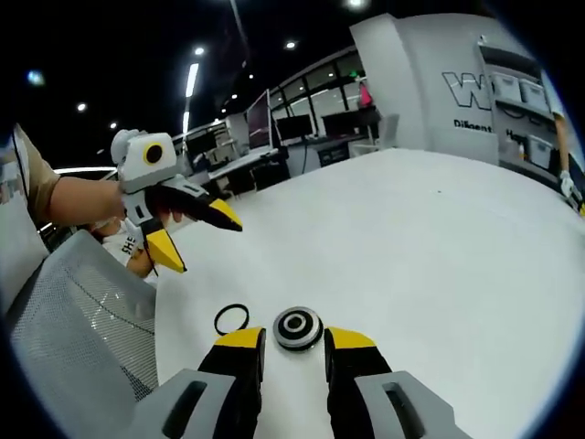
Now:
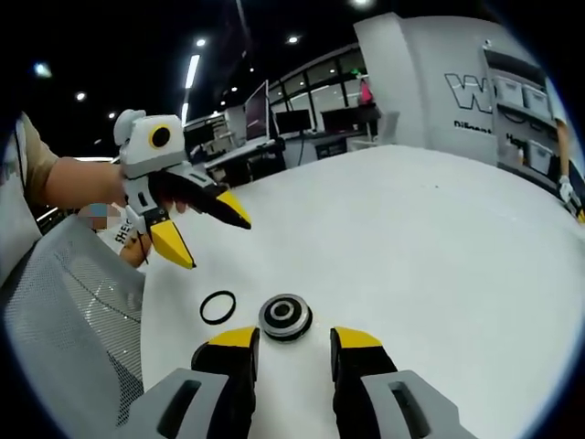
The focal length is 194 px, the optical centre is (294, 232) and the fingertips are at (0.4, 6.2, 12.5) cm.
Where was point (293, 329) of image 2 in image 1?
[305, 340]
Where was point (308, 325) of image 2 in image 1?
[319, 336]
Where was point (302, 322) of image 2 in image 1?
[313, 333]
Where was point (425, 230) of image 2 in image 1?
[427, 236]
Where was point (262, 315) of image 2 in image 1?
[276, 327]
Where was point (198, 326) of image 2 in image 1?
[213, 337]
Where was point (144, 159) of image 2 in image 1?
[140, 175]
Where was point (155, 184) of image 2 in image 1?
[152, 197]
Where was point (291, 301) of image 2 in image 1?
[303, 314]
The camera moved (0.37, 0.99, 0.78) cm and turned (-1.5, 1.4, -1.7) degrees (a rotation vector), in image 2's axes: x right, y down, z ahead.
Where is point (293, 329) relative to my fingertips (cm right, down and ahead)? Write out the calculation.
In image 1: (305, 340)
Lens distortion: too large to triangulate
Depth ~ 13.4 cm
Right of the camera ~ -0.1 cm
Down from the camera ~ 7.4 cm
From the fingertips = (right, down, depth) - fingertips = (-0.1, 7.4, 13.4) - (0.4, 6.2, 12.5) = (-0.5, 1.2, 0.9) cm
Between the fingers? maybe
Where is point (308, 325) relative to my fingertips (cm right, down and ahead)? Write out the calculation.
In image 1: (319, 336)
Lens distortion: too large to triangulate
Depth ~ 14.3 cm
Right of the camera ~ 1.1 cm
Down from the camera ~ 7.4 cm
From the fingertips = (right, down, depth) - fingertips = (1.1, 7.4, 14.3) - (0.4, 6.2, 12.5) = (0.7, 1.2, 1.8) cm
Between the fingers? no
